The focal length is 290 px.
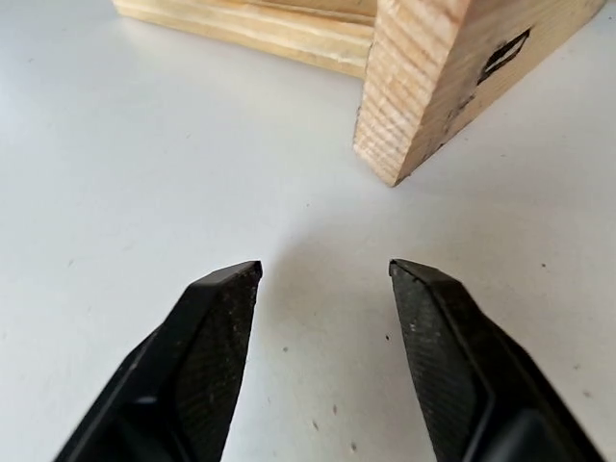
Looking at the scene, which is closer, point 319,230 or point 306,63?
point 319,230

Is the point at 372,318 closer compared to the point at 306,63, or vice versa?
the point at 372,318

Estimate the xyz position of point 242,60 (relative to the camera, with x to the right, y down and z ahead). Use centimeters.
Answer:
(-4.7, -11.7, 18.2)

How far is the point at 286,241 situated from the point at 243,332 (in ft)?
0.15

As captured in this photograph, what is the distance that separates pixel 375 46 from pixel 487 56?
4.0cm

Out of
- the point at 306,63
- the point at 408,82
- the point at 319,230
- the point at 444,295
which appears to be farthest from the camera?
the point at 306,63

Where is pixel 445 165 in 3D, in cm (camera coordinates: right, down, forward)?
(5.8, -3.9, 13.4)

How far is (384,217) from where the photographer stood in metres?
0.12

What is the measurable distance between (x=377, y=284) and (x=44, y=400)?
119mm

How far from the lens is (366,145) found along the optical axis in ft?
0.42

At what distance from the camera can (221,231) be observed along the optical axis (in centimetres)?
12.1

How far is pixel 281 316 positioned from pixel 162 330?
4.8cm

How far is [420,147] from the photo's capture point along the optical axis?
0.390 feet

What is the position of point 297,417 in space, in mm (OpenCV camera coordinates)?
(-6, 50, 88)

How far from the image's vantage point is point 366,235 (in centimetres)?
11.8

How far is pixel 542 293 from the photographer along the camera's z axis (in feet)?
0.34

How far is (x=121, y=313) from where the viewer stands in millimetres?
108

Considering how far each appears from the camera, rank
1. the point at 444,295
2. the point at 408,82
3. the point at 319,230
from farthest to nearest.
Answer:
the point at 319,230
the point at 408,82
the point at 444,295

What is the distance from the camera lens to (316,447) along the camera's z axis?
0.08 m

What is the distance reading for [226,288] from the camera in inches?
2.85

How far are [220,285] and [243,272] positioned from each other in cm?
1.3

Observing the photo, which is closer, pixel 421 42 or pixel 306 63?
pixel 421 42

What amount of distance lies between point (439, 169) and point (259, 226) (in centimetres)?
8.5
